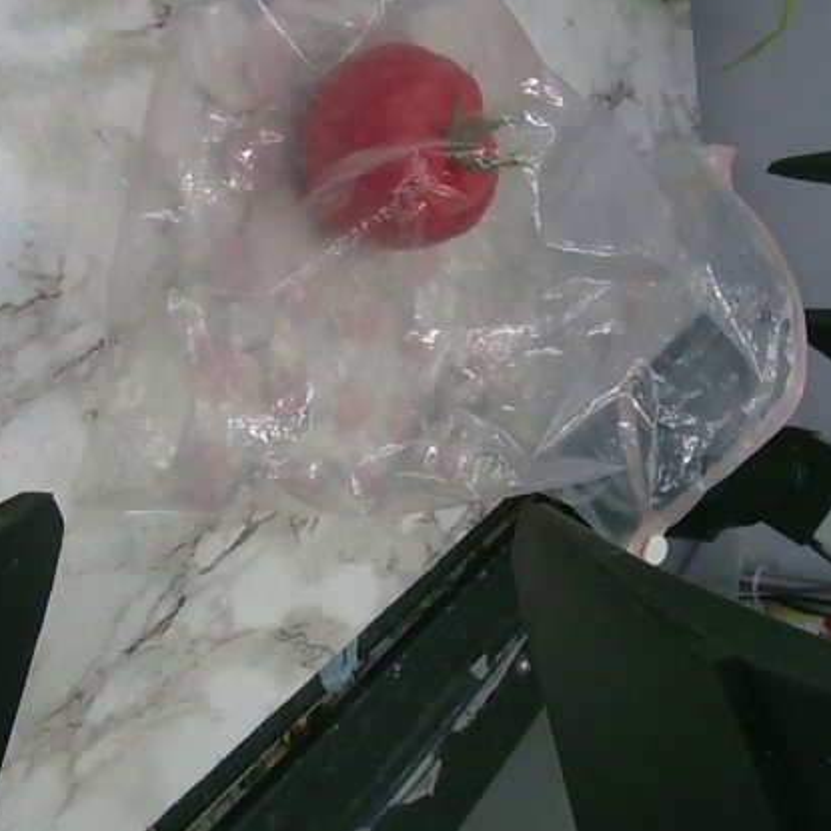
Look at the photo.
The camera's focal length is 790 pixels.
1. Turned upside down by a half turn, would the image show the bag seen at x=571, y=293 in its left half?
yes
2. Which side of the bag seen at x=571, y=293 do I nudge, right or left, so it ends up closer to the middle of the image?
right
